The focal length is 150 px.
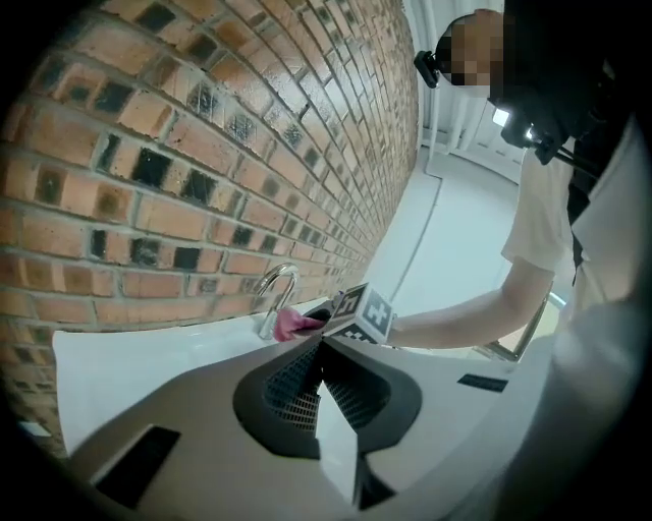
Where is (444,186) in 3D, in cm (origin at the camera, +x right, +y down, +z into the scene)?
(136.6, -80.1, 137.0)

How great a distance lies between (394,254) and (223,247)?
159.7 cm

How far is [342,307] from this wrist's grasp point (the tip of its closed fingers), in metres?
0.116

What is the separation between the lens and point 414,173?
1.508 metres

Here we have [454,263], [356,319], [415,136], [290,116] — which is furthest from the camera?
[454,263]

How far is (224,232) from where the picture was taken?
10.35 inches

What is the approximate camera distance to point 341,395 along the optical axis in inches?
3.10

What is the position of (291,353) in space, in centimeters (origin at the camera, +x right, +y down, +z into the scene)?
(-1.8, 5.6, 8.0)

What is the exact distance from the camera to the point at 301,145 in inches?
11.72

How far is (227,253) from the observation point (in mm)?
288

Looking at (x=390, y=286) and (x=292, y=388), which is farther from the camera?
(x=390, y=286)

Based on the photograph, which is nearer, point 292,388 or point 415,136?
point 292,388

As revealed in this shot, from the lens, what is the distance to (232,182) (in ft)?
0.755

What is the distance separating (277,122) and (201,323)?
466 mm

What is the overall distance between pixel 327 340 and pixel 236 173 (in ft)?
0.940

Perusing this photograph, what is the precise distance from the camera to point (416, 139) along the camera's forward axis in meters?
1.115

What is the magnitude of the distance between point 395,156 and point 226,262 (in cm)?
107.9

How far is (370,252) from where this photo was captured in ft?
4.606

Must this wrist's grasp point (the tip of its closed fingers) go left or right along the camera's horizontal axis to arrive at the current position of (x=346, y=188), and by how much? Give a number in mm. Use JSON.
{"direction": "right", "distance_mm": 81}

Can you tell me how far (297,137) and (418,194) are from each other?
1.699 m

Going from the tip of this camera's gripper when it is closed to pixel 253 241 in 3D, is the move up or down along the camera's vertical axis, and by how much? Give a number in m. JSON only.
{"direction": "up", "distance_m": 0.090}

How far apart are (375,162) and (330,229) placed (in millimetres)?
403

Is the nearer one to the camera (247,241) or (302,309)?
(247,241)

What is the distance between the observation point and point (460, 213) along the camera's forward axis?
1.293m

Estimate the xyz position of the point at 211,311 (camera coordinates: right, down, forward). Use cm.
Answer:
(-26.7, 13.0, 30.8)

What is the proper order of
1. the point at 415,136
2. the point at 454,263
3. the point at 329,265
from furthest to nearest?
1. the point at 454,263
2. the point at 415,136
3. the point at 329,265

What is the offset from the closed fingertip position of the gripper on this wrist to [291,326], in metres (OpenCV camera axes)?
(-0.073, 0.089, 0.189)
